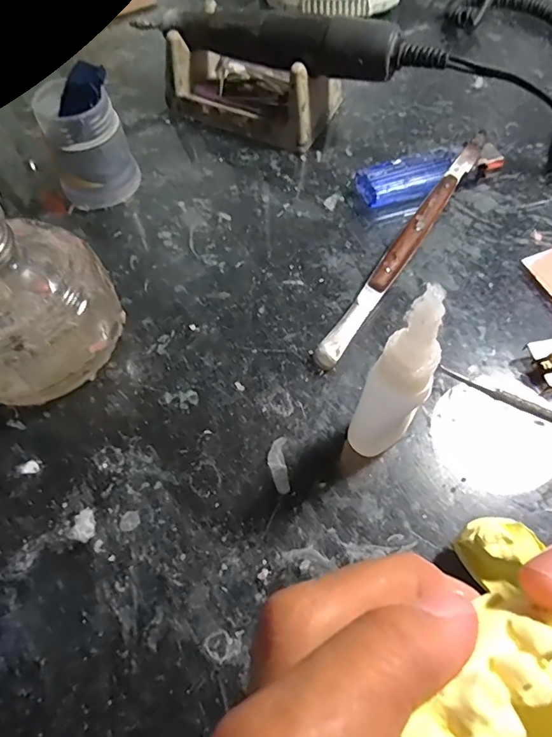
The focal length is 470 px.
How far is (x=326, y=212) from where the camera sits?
265 mm

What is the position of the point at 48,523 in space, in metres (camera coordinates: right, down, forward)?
(-0.089, 0.060, 0.184)

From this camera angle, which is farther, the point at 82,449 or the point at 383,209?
the point at 383,209

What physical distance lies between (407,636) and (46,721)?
0.495 feet

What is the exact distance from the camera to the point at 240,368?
0.218 metres

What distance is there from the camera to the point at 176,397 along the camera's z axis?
0.694 feet

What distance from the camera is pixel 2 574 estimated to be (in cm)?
17.6

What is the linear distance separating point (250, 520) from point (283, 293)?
11.1cm

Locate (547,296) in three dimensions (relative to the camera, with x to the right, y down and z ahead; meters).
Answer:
(0.133, -0.035, 0.232)

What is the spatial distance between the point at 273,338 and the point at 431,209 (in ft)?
0.353

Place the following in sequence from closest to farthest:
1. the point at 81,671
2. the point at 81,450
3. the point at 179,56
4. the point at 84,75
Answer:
the point at 81,671 < the point at 81,450 < the point at 84,75 < the point at 179,56

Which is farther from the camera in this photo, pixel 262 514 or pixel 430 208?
pixel 430 208

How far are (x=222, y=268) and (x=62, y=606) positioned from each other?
164 mm

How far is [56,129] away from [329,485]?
0.212 meters

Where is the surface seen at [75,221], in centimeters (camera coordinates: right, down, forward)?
(-11.2, -8.2, 26.5)

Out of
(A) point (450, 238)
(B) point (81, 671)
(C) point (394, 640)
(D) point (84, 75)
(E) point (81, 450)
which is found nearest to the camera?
(C) point (394, 640)

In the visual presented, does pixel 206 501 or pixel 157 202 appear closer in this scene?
pixel 206 501

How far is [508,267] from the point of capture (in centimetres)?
24.3

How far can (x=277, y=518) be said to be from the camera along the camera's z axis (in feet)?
0.603

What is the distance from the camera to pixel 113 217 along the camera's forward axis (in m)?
0.266

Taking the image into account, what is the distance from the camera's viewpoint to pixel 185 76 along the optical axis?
0.961 ft

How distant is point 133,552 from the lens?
179 mm

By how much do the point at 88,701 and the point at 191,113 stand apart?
30.9 centimetres
